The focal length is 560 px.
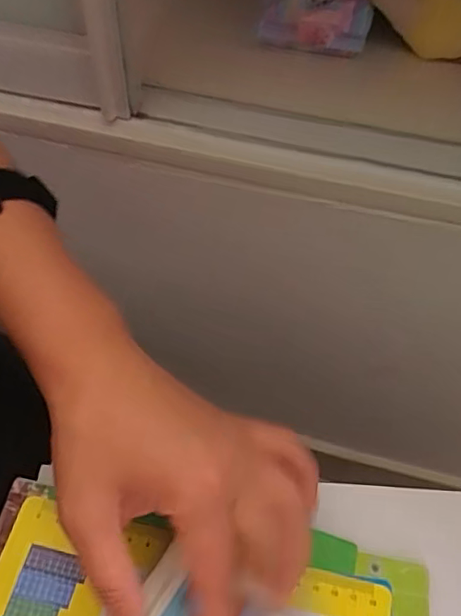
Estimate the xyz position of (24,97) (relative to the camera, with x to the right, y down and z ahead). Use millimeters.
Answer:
(-170, -174, 458)

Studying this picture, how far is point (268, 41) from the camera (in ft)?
1.752

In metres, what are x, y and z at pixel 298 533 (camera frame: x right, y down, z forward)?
(0.033, 0.110, 0.278)

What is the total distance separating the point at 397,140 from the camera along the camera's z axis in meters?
0.442

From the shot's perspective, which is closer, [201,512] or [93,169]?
[201,512]

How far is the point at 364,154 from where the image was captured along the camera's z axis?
436 millimetres

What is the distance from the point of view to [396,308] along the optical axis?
1.823 feet

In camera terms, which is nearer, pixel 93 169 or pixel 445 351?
pixel 93 169

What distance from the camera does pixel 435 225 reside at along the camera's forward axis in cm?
43.4

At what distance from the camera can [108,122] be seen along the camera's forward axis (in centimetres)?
45.7

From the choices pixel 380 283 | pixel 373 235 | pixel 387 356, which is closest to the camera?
pixel 373 235

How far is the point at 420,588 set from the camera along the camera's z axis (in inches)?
11.88

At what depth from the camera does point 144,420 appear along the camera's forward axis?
10.13 inches

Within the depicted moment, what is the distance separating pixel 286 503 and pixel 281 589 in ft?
0.147

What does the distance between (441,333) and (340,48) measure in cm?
29.4

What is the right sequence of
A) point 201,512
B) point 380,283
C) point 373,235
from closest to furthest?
point 201,512
point 373,235
point 380,283

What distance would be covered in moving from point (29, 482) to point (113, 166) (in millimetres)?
277

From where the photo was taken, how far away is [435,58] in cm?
52.1

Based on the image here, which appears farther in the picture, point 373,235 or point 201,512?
point 373,235

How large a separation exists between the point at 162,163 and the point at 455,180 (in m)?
0.232

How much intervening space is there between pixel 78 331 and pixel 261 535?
0.428ft

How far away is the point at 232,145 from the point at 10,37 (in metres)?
0.188

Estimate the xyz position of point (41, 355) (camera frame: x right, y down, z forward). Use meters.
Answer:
(-0.091, 0.023, 0.273)
